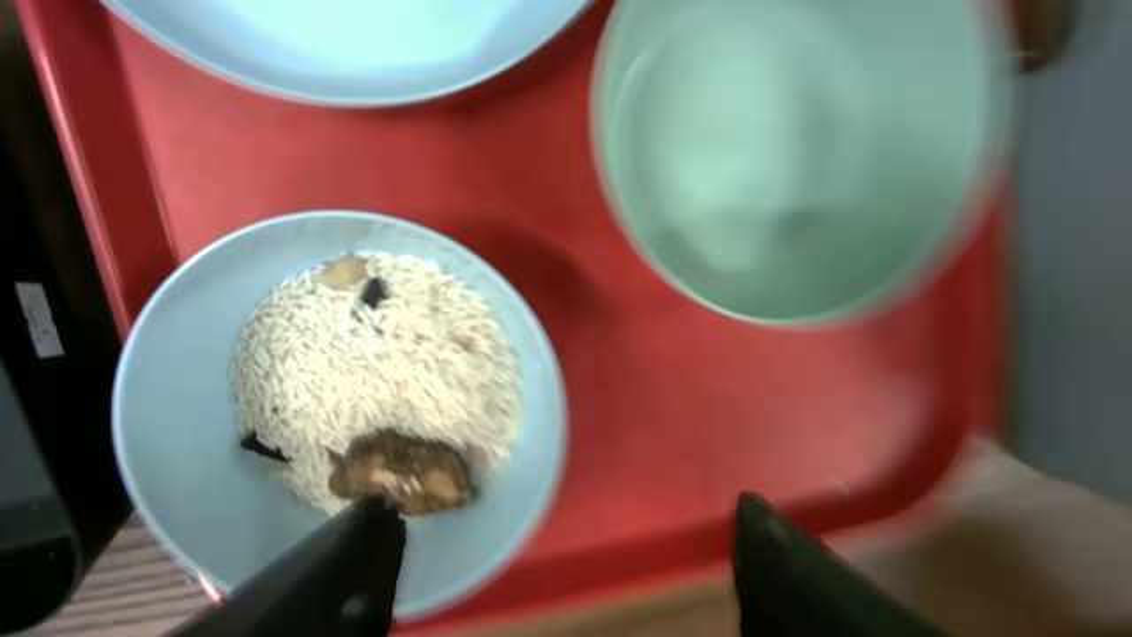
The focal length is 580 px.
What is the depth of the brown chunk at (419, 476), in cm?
19.7
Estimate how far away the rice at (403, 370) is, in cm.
19.5
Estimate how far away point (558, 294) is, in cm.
20.6
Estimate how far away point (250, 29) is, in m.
0.174
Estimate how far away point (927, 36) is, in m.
0.171
